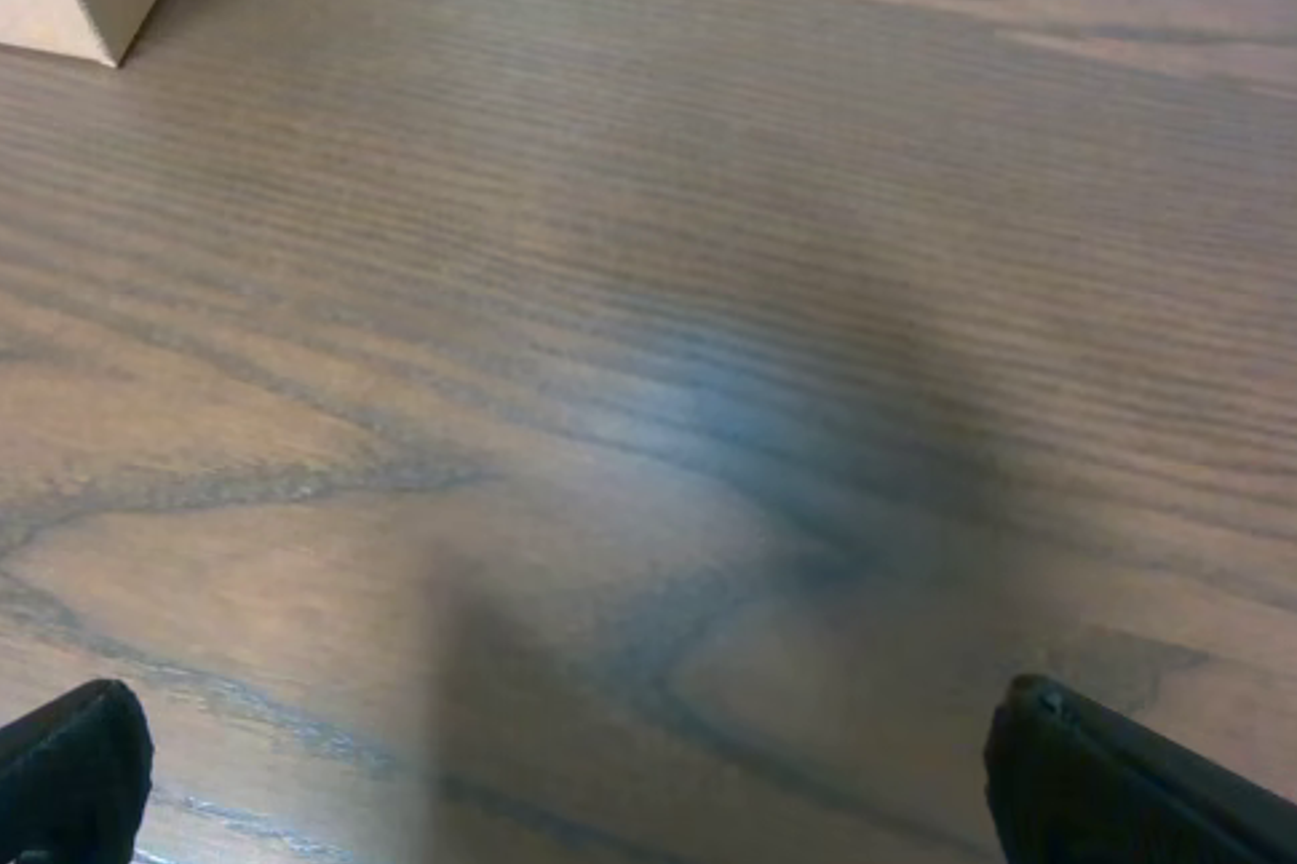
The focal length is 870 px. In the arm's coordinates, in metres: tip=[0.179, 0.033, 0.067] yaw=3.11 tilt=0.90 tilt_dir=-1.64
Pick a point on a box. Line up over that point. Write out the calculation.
Box: pixel (36, 1)
Going straight down, the gripper lands at: (540, 798)
Offset right in the image ≈ -0.133 m
Offset up in the image ≈ 0.185 m
Image right, in the arm's axes = (cos(yaw), sin(yaw)) = (cos(3.11), sin(3.11)) = (-1.000, 0.032)
Image up, in the arm's axes = (-sin(yaw), cos(yaw)) = (-0.032, -1.000)
Move = offset right × image right + offset up × image up = -0.133 × (-1.000, 0.032) + 0.185 × (-0.032, -1.000) = (0.127, -0.189) m
New position = tip + move = (0.179, 0.033) + (0.127, -0.189) = (0.306, -0.156) m
Length of the move = √(0.127² + (-0.189)²) = 0.228 m
Lined up before the move (within 0.02 m)? 0.228 ≥ 0.02, so no
